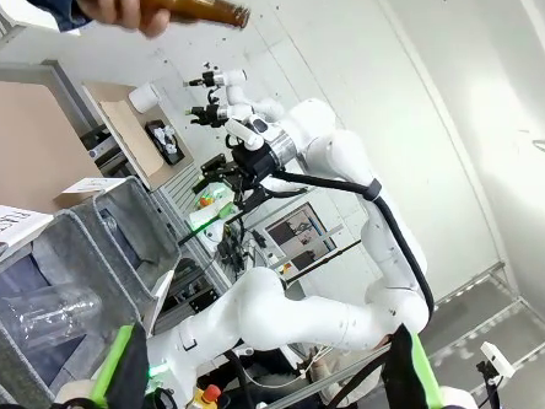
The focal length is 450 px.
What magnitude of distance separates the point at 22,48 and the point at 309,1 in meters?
2.216

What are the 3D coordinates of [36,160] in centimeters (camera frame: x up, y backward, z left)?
(9.5, -80.6, 47.2)

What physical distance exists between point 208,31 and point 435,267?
280.8cm

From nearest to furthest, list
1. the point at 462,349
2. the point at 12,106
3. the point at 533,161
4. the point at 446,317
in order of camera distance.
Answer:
the point at 12,106 → the point at 533,161 → the point at 462,349 → the point at 446,317

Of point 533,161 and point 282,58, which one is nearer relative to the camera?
point 533,161

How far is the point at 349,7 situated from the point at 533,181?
192.6 cm

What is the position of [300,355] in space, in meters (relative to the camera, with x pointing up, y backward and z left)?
(-0.819, -2.330, -0.159)

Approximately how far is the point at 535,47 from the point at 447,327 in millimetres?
2518

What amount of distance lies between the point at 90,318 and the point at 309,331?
1.592 ft

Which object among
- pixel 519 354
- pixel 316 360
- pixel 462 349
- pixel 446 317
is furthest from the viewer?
pixel 446 317

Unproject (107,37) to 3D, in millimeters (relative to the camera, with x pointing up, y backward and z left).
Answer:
(1407, -3347, 1340)

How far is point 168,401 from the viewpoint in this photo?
0.886 m

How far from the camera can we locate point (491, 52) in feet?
7.892

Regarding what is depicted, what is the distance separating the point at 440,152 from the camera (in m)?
3.584

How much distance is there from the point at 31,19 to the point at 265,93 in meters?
2.466

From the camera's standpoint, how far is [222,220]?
7.025 ft

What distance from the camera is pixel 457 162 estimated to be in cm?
360.6

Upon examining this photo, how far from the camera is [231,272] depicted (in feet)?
7.749

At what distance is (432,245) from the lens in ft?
12.369

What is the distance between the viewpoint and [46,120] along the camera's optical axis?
0.934 meters

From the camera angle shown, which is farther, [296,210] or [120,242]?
[296,210]

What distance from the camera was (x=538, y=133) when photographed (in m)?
2.372
